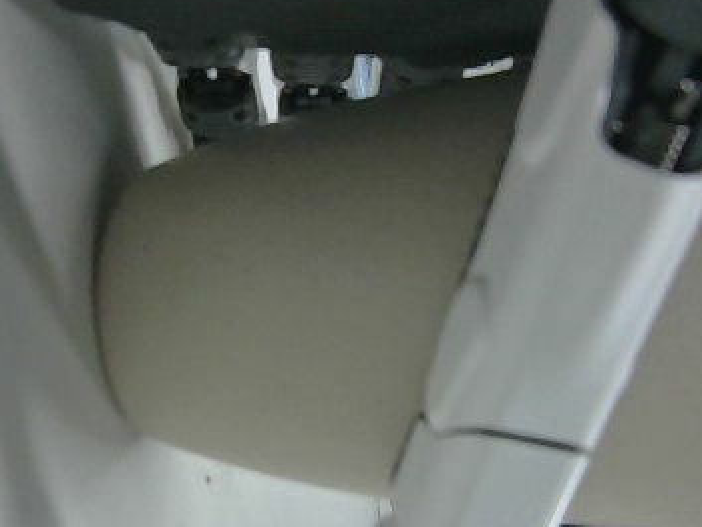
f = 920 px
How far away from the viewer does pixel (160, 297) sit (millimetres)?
~133 millimetres
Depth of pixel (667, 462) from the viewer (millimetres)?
~108 millimetres
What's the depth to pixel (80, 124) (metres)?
~0.155 metres
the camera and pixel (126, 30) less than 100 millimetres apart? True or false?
false
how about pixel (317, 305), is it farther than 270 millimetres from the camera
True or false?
false
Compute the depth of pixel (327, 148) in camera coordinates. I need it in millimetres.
~125 millimetres
